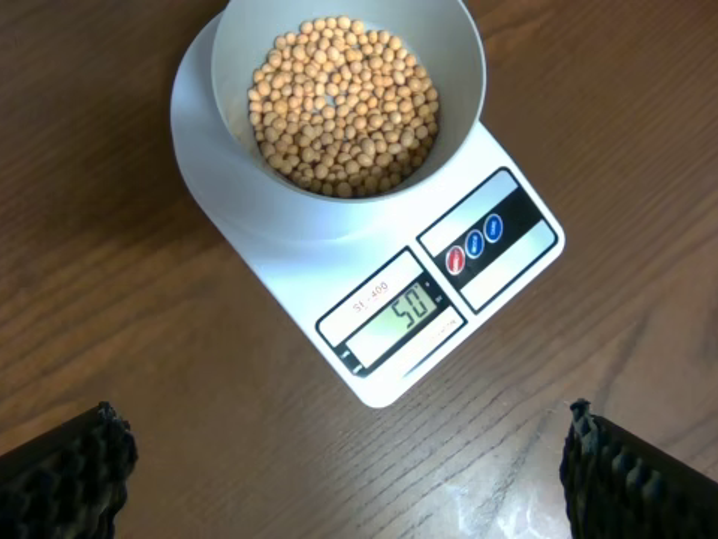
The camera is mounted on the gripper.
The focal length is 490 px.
sideways alignment to the white bowl at x=459, y=54 = right by 0.050 meters
camera range to the white bowl at x=459, y=54 = 0.224 meters
